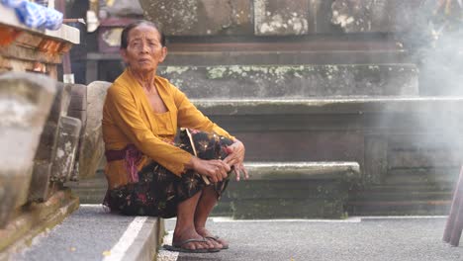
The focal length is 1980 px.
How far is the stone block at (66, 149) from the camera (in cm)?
998.4
